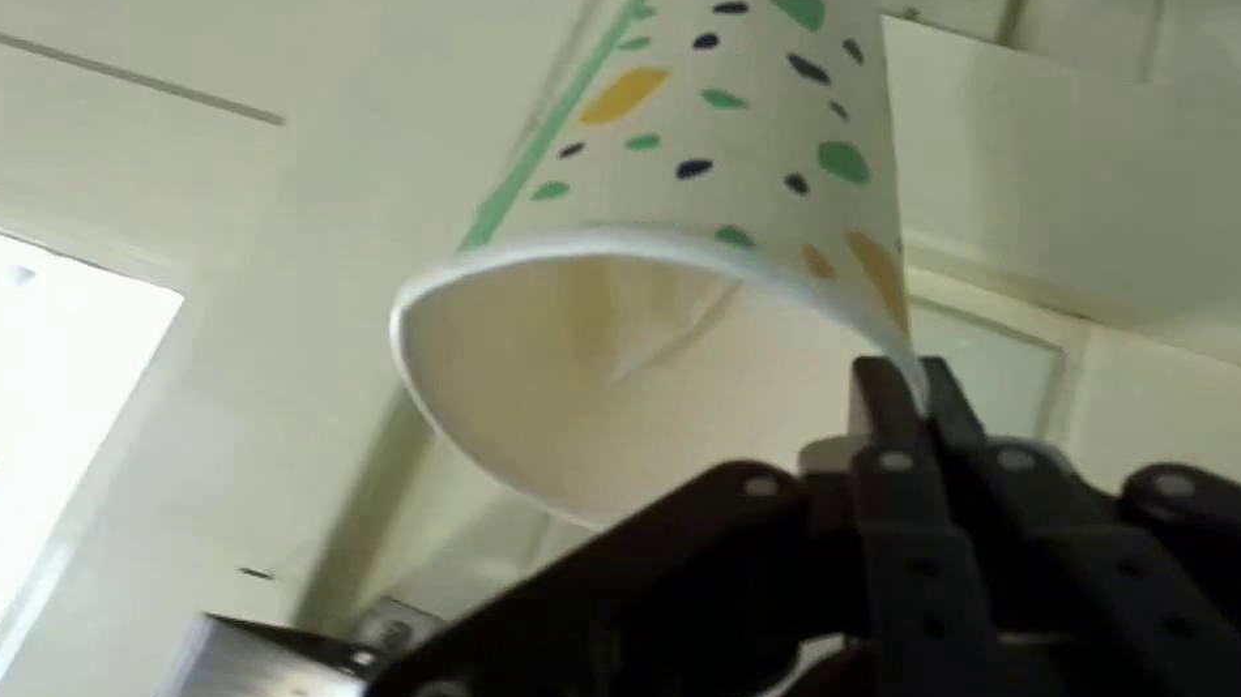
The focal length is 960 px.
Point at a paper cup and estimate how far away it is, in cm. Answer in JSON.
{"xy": [665, 293], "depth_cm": 21.8}
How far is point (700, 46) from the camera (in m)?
0.181
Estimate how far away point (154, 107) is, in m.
0.563
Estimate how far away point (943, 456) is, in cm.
13.3
